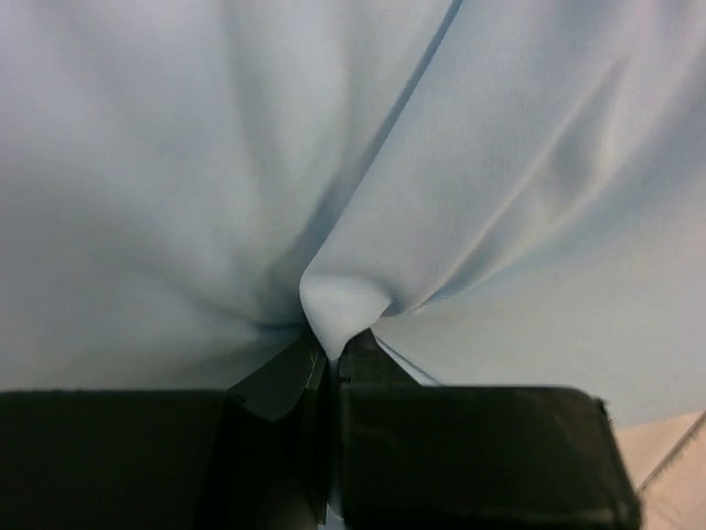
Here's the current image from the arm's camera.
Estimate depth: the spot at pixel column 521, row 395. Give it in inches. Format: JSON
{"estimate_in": 1.3}
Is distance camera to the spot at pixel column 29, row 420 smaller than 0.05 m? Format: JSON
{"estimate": true}
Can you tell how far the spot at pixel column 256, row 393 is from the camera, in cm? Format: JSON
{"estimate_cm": 7.8}
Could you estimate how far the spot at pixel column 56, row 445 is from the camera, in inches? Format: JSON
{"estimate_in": 1.2}
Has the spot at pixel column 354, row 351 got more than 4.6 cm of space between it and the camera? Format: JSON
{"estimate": true}
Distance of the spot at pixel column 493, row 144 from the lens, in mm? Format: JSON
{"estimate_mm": 128}
